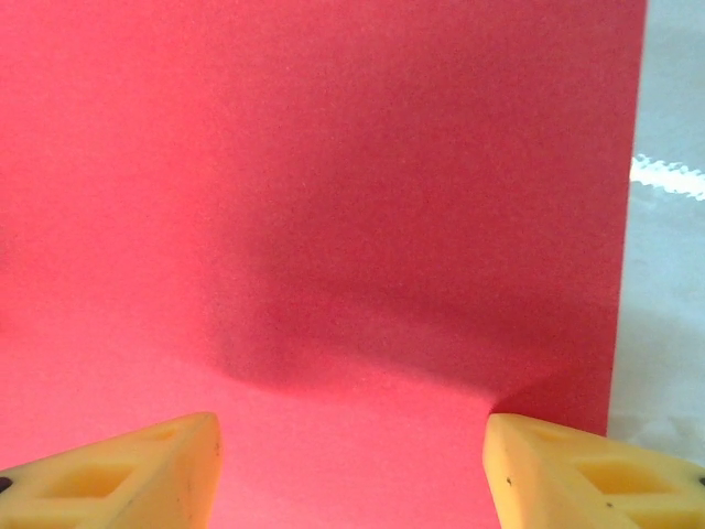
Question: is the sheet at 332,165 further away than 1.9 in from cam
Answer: yes

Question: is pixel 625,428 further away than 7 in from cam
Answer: no

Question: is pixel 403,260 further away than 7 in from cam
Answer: no

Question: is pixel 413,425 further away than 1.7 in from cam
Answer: yes

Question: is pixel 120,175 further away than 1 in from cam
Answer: yes

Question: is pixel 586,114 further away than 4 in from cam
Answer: no

